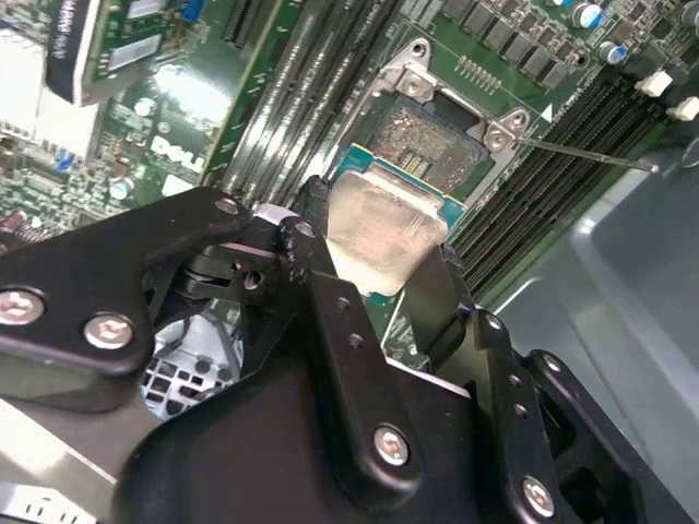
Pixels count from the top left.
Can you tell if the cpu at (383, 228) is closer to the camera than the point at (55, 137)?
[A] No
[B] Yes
B
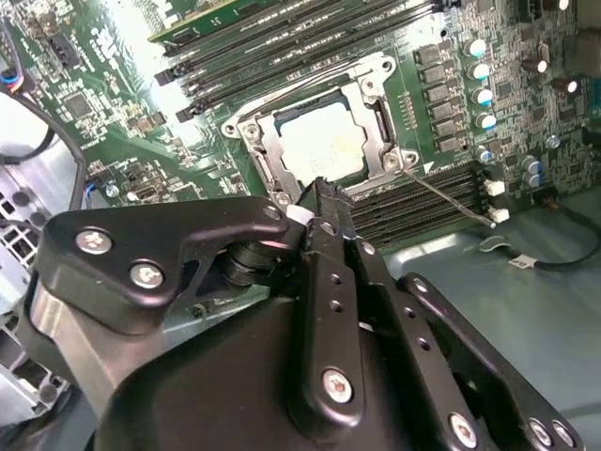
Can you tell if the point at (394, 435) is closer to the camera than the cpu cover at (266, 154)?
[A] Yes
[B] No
A
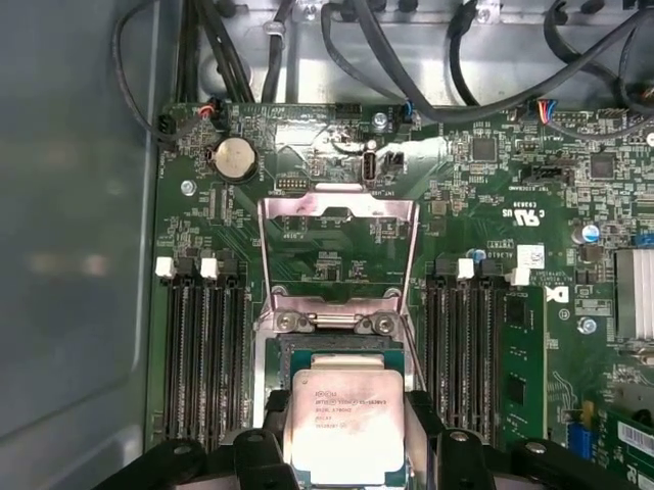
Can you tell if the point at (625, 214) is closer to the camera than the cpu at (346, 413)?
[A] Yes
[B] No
B
